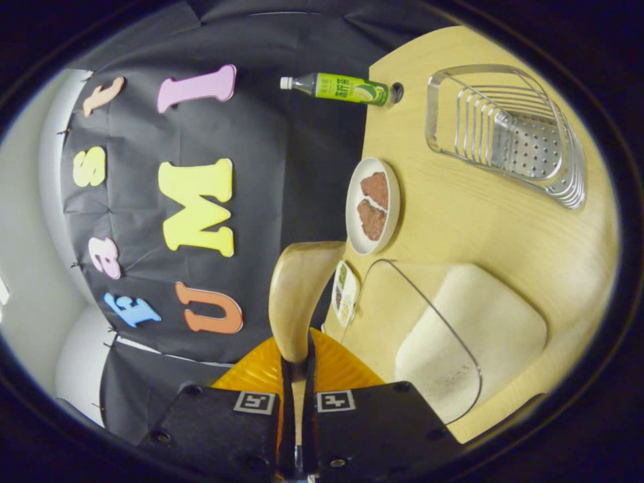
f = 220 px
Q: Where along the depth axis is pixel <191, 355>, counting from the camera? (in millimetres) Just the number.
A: 789
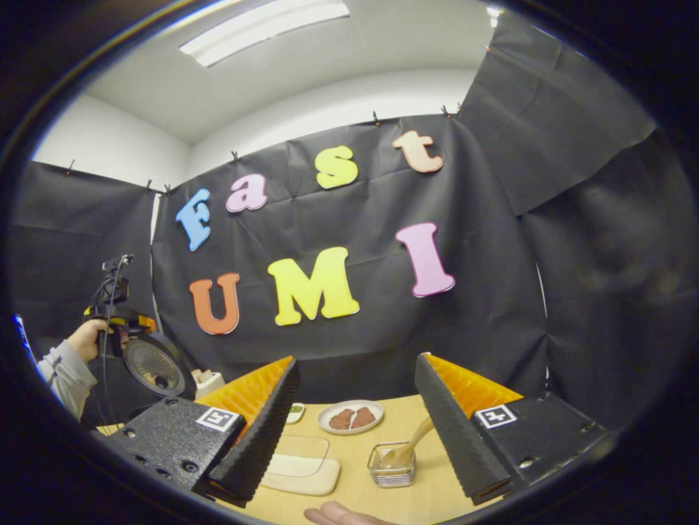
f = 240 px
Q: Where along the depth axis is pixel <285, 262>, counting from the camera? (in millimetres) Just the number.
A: 958
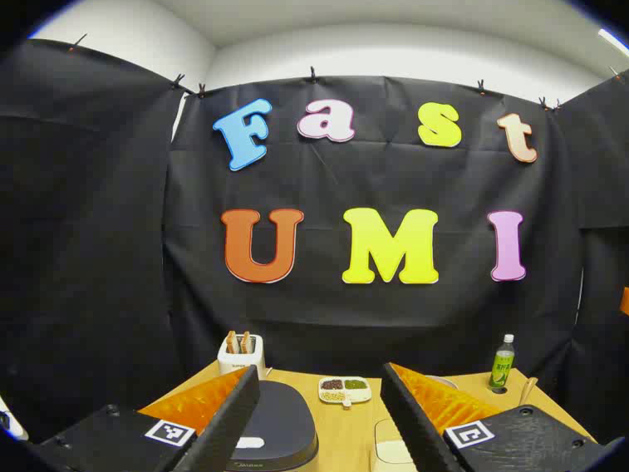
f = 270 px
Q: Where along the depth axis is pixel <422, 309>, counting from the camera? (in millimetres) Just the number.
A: 794
